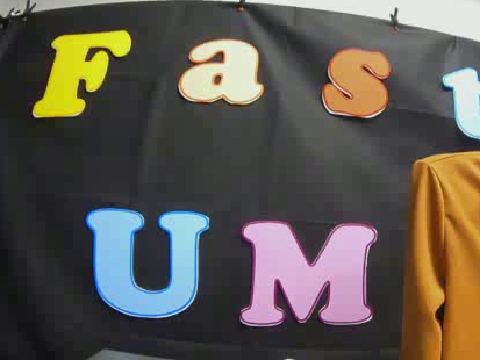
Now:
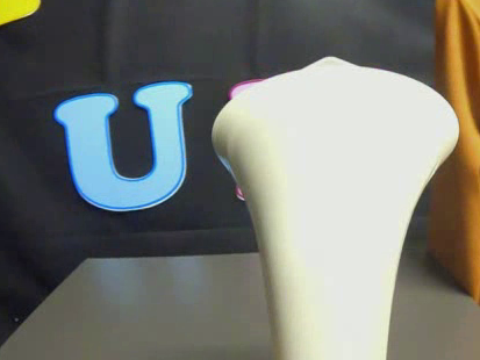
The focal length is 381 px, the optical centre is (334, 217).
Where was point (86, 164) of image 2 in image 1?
[109, 270]
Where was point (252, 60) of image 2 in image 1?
[264, 199]
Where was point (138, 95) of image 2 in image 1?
[163, 219]
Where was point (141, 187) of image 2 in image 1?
[155, 299]
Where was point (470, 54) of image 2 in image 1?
[434, 217]
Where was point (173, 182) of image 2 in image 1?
[184, 301]
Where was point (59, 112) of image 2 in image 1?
[91, 218]
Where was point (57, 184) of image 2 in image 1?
[81, 279]
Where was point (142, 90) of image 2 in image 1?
[167, 214]
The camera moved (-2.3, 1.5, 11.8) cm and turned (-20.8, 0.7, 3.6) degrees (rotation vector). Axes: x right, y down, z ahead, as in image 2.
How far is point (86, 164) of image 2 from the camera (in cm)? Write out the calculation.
In image 1: (109, 270)
Lens distortion: too large to triangulate
Depth by eye ≈ 73.2 cm
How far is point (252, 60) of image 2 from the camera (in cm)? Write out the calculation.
In image 1: (264, 199)
Lens distortion: too large to triangulate
Depth by eye ≈ 77.1 cm
